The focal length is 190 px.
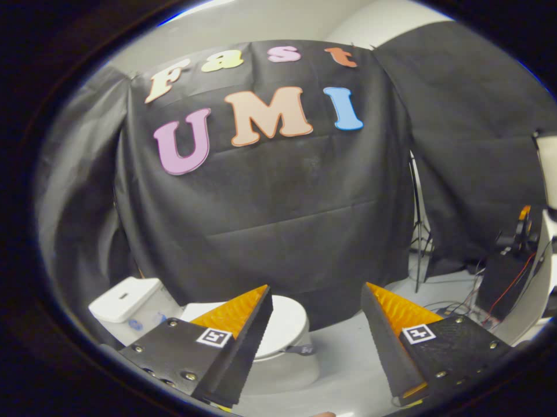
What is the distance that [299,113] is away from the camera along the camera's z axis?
2.692 ft

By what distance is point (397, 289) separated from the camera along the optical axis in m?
0.983

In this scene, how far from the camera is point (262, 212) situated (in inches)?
33.75

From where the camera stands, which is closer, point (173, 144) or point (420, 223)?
point (173, 144)

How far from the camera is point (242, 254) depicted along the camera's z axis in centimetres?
86.8

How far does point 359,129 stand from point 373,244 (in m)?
0.719

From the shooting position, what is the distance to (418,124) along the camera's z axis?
816mm

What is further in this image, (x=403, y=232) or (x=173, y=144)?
(x=403, y=232)

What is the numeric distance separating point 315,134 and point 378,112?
0.423 metres

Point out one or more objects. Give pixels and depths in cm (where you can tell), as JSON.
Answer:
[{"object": "black cloth wall", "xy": [267, 214], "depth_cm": 85.9}, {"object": "thin tripod stand", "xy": [419, 226], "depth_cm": 98.8}, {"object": "toilet lid", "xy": [287, 324]}, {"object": "pale floor", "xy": [348, 354], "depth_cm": 60.5}]

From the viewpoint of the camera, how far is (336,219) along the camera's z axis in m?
0.879

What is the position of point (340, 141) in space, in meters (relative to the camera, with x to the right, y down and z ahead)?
(0.293, -0.385, 0.851)

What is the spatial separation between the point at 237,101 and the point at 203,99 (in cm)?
19.6

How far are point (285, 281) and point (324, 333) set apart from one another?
44.8 centimetres

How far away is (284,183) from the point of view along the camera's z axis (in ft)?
2.794

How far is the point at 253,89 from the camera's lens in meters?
0.793

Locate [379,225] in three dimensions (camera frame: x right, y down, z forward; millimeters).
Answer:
(530, 99, 899)
